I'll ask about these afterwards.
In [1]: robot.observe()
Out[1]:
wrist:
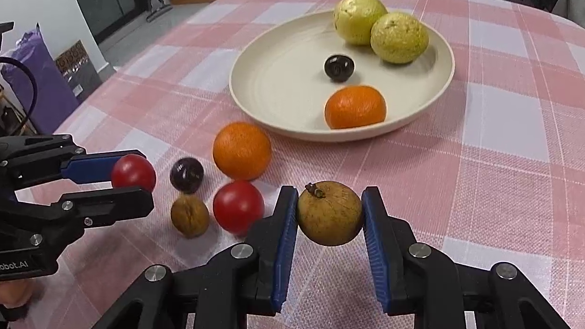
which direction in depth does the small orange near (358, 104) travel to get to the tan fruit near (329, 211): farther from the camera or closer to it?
closer
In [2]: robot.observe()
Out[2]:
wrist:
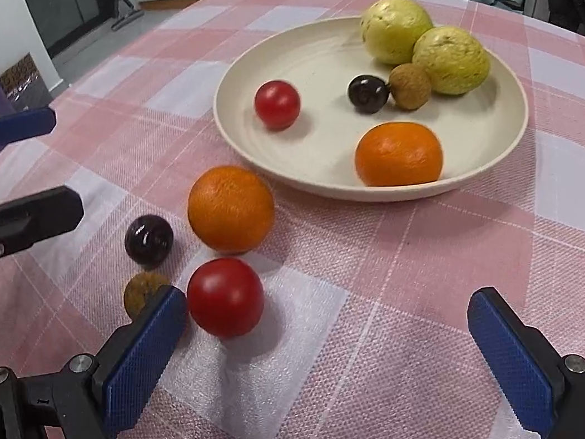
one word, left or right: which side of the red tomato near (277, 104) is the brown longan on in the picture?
right
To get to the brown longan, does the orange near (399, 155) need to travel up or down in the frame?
up
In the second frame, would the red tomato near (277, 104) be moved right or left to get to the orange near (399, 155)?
right
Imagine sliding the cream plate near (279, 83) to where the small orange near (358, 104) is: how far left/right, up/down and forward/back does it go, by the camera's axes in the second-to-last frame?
right: 6.4 centimetres / down: 2.6 centimetres / back: 8.2 centimetres
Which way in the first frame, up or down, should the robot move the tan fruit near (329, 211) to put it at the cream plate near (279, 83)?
up
